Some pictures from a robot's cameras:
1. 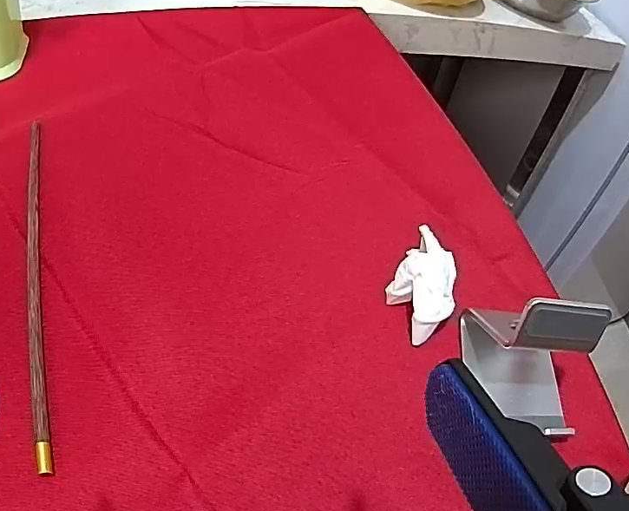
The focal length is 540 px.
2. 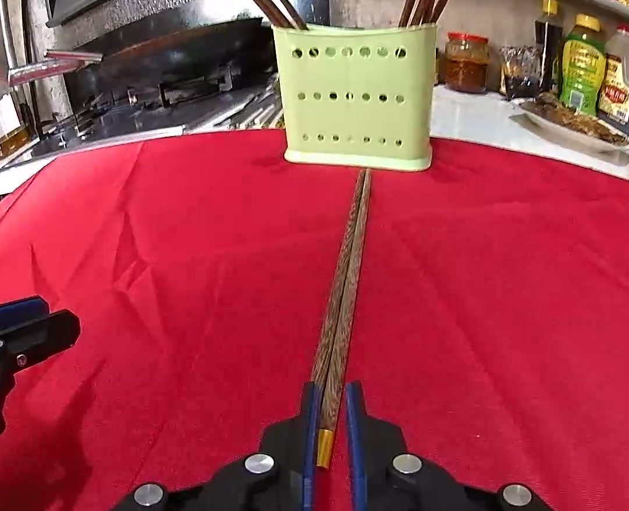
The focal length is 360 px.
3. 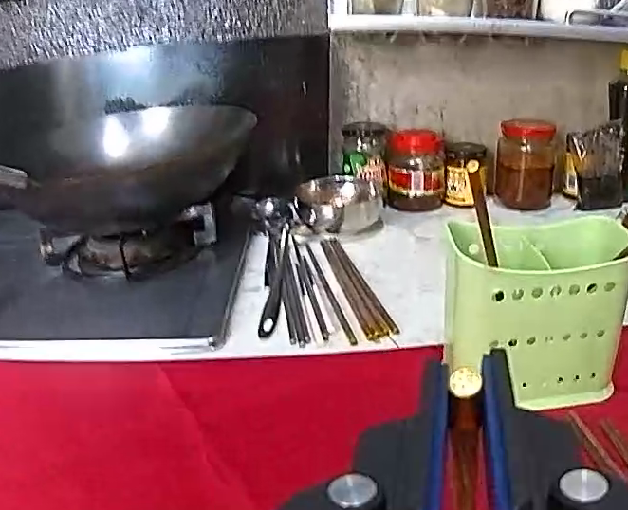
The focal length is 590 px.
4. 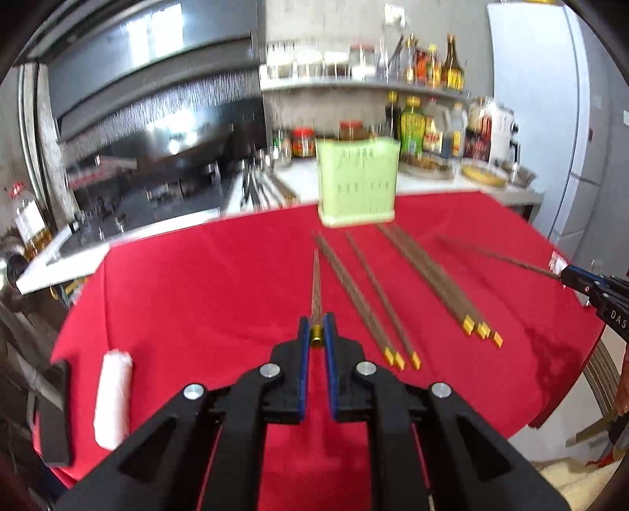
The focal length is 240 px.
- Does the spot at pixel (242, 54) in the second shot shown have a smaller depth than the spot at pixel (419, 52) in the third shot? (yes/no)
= Yes.
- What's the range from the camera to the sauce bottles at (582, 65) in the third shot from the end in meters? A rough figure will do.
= 0.51
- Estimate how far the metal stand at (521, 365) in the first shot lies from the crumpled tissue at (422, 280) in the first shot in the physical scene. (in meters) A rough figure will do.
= 0.08
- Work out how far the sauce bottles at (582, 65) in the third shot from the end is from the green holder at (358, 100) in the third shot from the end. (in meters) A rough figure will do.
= 0.63
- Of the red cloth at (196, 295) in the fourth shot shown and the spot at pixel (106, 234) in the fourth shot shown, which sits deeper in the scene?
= spot at pixel (106, 234) in the fourth shot shown
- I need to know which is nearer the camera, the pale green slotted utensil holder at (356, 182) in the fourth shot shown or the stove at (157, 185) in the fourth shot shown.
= pale green slotted utensil holder
